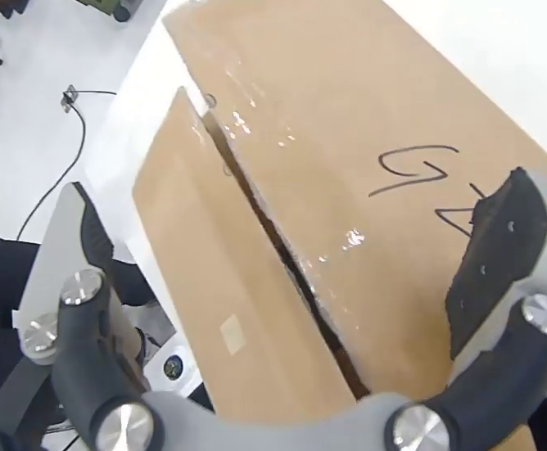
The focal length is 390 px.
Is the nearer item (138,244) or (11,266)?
(138,244)

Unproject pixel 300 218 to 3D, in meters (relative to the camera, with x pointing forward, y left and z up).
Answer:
(0.199, -0.011, 0.003)

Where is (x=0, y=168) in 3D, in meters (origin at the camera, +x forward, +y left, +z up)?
(2.123, 1.515, 0.307)

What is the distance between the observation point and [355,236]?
0.192 m

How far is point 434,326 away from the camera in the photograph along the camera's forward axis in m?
0.175

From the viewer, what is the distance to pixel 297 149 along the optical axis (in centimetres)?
20.9

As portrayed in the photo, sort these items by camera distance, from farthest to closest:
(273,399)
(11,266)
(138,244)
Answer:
1. (11,266)
2. (138,244)
3. (273,399)

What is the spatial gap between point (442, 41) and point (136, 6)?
66.04 inches

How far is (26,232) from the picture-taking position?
186.7cm

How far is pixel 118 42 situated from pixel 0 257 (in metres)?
1.163

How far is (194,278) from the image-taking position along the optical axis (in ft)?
0.891

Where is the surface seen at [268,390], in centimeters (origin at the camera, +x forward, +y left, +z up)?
(22.4, 0.5, -8.9)

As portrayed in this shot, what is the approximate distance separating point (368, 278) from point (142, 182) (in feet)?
0.698

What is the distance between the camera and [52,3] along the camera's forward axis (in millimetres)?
2029

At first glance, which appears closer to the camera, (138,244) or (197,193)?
(197,193)

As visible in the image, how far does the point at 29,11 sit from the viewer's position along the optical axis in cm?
217.0

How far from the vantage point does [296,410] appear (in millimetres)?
209

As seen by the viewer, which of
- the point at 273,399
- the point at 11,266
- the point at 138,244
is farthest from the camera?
the point at 11,266

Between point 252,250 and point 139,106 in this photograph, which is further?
point 139,106

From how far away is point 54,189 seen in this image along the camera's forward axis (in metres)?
1.797

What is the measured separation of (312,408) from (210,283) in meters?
0.098

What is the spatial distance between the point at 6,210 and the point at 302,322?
230.9 centimetres

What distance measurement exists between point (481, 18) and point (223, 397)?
0.366 metres
